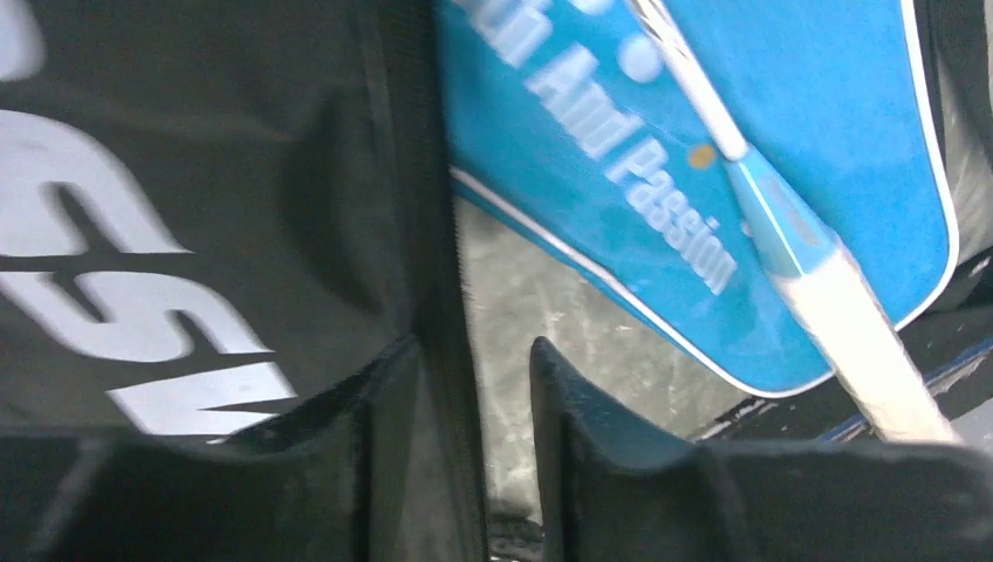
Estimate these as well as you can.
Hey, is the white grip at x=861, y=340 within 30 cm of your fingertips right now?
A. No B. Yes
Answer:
B
